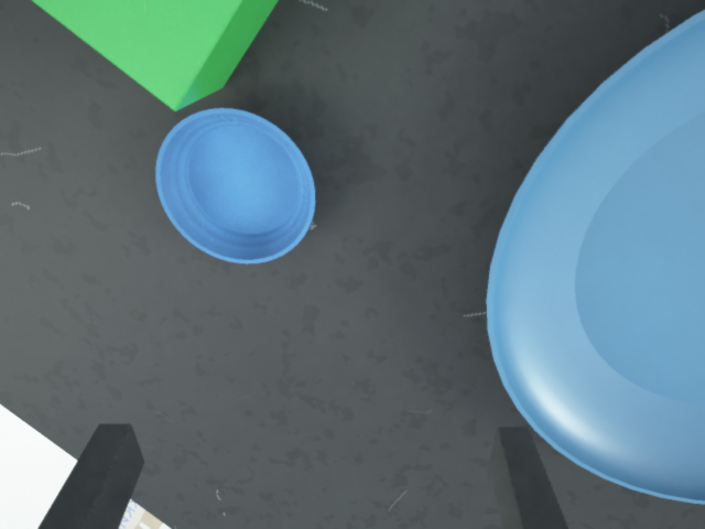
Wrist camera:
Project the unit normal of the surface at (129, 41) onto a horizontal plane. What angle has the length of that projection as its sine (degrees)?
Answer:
0°
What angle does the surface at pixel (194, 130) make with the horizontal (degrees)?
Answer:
55°
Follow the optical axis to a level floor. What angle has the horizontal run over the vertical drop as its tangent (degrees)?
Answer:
29°
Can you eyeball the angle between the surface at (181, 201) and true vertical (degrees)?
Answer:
35°
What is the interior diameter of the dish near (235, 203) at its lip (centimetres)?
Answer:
5cm
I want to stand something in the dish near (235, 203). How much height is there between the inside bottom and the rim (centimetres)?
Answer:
1cm
